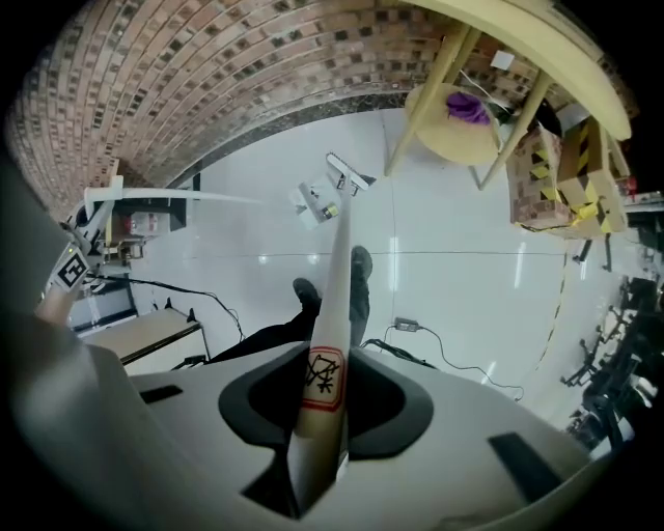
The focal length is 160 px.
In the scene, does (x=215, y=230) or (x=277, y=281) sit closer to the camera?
(x=277, y=281)

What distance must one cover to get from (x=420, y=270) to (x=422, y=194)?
36.1 centimetres

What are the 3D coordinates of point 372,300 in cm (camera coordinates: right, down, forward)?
(23.9, 18.7, 77.3)

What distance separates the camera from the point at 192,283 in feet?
4.24

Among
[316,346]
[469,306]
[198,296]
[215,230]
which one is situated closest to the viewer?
[316,346]

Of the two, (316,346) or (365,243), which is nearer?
(316,346)

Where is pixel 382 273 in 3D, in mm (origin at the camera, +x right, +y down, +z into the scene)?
(275, 46, 742)

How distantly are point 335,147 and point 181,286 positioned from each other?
2048mm

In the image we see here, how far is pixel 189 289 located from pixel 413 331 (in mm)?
1999

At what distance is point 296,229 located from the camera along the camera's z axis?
2.795ft

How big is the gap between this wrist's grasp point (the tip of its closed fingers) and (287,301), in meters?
0.88

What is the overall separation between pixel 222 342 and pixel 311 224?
4.702 feet

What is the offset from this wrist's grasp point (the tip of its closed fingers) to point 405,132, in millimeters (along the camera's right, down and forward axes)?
(269, -490, 288)

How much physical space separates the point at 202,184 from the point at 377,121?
1429 millimetres

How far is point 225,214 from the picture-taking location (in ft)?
3.33

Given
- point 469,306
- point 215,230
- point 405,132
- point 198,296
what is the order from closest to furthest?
point 405,132 < point 469,306 < point 215,230 < point 198,296

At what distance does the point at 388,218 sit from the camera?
0.70 meters

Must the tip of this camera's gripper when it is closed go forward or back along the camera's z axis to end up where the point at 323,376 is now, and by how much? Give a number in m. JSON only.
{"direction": "back", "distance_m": 0.023}

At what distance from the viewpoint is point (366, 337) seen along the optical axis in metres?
0.81

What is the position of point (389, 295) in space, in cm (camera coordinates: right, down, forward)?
(31.7, 15.6, 74.3)

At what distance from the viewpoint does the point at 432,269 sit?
665 millimetres

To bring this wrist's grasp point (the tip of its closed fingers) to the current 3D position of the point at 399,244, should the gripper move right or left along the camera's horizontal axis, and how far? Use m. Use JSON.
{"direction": "right", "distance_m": 0.356}

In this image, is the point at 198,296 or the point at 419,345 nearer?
the point at 419,345

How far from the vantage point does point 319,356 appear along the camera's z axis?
9.1 centimetres

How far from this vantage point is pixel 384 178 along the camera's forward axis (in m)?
0.68

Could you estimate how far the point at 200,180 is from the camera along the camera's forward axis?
3.560 feet

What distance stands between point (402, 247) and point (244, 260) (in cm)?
97.3
